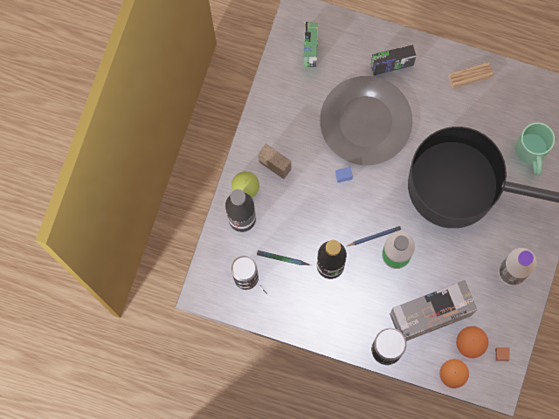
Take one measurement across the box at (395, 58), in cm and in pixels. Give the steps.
Real size ≈ 9.6 cm
Opposite edges: (371, 65), (415, 54)
Size in the image = √((415 − 371)² + (65 − 54)²) = 45 px
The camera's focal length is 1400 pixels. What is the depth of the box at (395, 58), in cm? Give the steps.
Distance = focal length × real size / size in the image = 1400 × 9.6 / 45 = 298.7 cm
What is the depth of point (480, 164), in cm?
304.1
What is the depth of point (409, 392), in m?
3.554
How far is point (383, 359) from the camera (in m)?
2.854
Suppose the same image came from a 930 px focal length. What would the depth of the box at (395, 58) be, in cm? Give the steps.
Distance = focal length × real size / size in the image = 930 × 9.6 / 45 = 198.4 cm
